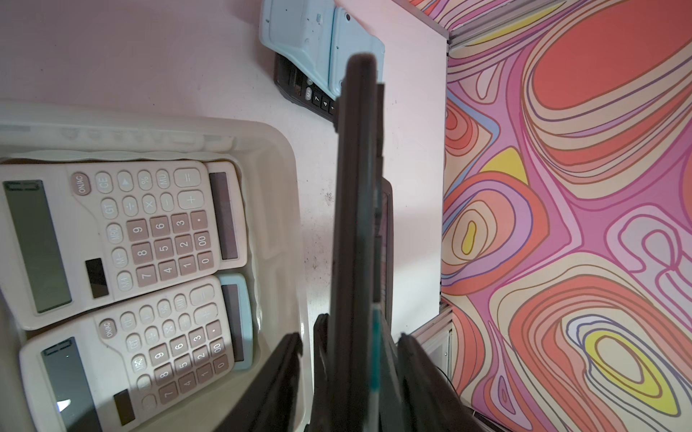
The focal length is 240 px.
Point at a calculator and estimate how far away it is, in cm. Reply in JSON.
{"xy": [111, 231], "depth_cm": 21.5}
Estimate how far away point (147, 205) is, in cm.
23.0
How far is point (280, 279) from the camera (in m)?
0.256
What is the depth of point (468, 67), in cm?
66.4
